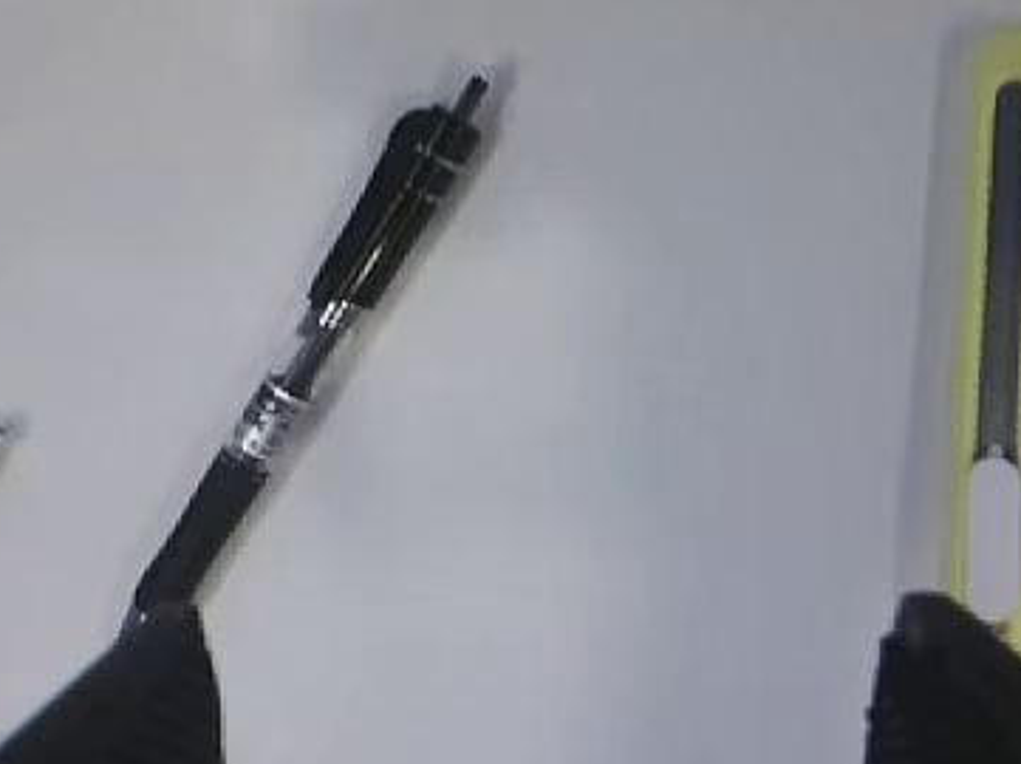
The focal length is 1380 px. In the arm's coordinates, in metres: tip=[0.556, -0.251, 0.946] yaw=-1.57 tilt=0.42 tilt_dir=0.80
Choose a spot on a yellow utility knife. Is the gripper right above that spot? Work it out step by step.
Yellow utility knife: at (1016, 63)
Where the gripper would land: (758, 373)
Offset right in the image ≈ 0.044 m
Offset up in the image ≈ 0.057 m
Image right, in the arm's axes = (cos(yaw), sin(yaw)) = (cos(-1.57), sin(-1.57)) = (0.001, -1.000)
Image up, in the arm's axes = (-sin(yaw), cos(yaw)) = (1.000, 0.001)
Move = offset right × image right + offset up × image up = 0.044 × (0.001, -1.000) + 0.057 × (1.000, 0.001) = (0.057, -0.044) m
Goal = tip + move = (0.556, -0.251) + (0.057, -0.044) = (0.613, -0.295) m
Distance to move = √(0.057² + (-0.044)²) = 0.072 m
Lined up (within 0.02 m)? 0.072 ≥ 0.02, so no
